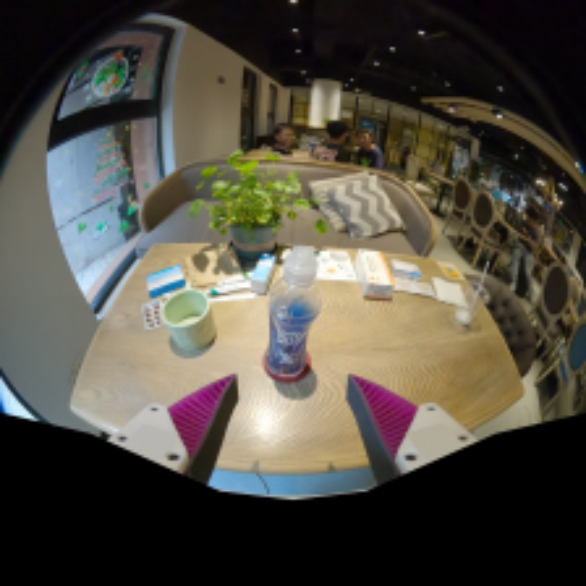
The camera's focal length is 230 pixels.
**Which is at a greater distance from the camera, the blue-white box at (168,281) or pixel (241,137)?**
In terms of distance to the camera, between the blue-white box at (168,281) and pixel (241,137) the larger belongs to pixel (241,137).

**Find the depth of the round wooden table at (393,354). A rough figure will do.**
From where the picture was taken, the round wooden table at (393,354) is about 43 cm away.

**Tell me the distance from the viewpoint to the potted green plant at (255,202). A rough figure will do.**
Seen from the camera, the potted green plant at (255,202) lies at a depth of 52 cm.

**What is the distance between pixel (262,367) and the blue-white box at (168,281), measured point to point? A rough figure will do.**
The distance from pixel (262,367) to the blue-white box at (168,281) is 33 cm.

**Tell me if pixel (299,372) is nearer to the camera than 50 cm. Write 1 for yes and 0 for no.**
1

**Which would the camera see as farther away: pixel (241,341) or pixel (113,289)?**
Between pixel (241,341) and pixel (113,289), the greater distance from the camera belongs to pixel (113,289).

